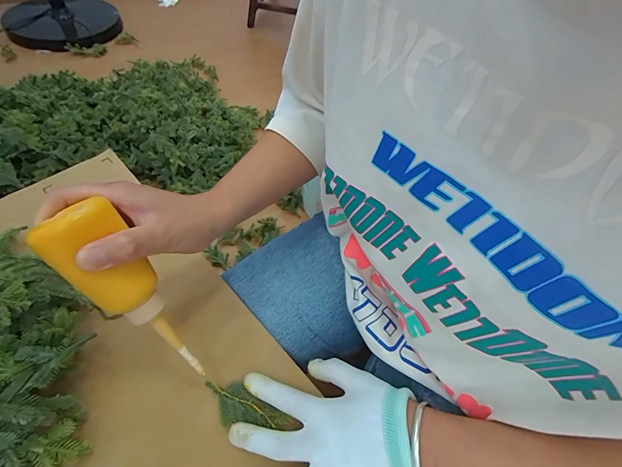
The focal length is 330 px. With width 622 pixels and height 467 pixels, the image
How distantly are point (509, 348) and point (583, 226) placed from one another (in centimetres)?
9.7

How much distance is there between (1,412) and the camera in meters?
0.241

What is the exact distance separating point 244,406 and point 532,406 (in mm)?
243

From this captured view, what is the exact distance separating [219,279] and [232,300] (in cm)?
3.3

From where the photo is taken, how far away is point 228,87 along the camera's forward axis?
4.852ft

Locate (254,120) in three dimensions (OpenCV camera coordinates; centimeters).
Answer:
(-18.6, -37.2, 109.0)

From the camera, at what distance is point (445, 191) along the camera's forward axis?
0.227 m

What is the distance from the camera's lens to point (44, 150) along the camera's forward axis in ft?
2.473

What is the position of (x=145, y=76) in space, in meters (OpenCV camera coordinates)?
(-0.578, -0.548, 1.154)

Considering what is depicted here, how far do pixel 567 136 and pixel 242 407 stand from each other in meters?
0.327

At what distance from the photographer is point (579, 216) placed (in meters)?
0.168

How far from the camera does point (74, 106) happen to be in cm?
85.9

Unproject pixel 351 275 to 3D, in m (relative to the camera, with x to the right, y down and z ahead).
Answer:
(0.043, 0.044, 0.348)

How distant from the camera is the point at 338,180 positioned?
0.284 meters

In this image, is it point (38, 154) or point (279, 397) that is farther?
point (38, 154)

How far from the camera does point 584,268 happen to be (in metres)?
0.165

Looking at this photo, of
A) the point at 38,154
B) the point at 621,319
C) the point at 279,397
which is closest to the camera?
the point at 621,319

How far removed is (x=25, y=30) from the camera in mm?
1291

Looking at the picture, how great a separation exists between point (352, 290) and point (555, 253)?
20.1 cm

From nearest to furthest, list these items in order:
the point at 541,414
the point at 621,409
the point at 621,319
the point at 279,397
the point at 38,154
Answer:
the point at 621,319 < the point at 621,409 < the point at 541,414 < the point at 279,397 < the point at 38,154

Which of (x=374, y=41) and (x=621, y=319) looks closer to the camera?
(x=621, y=319)

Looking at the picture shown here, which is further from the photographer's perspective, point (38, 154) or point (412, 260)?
point (38, 154)

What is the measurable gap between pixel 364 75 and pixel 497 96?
9.3cm
